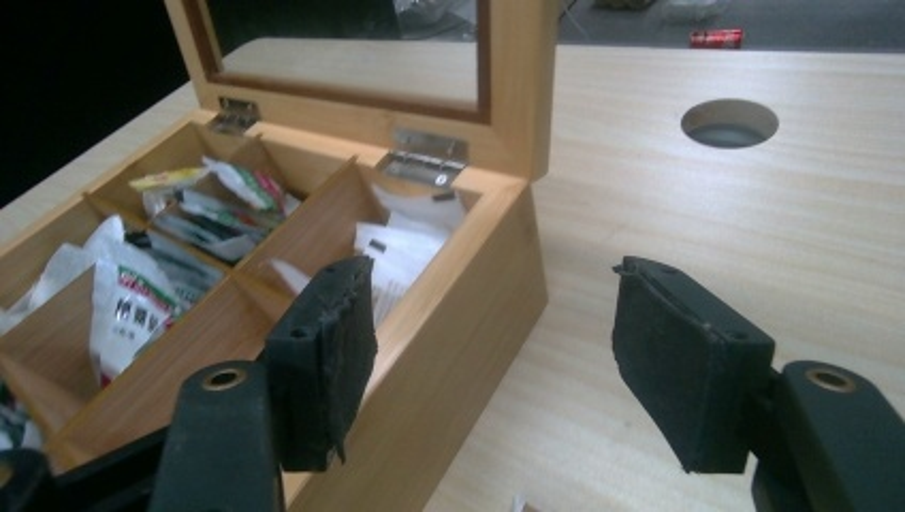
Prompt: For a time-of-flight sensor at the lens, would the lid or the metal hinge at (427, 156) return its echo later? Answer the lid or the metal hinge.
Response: The lid.

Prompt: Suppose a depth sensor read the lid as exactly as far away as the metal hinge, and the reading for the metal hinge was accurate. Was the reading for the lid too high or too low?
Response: Too low.

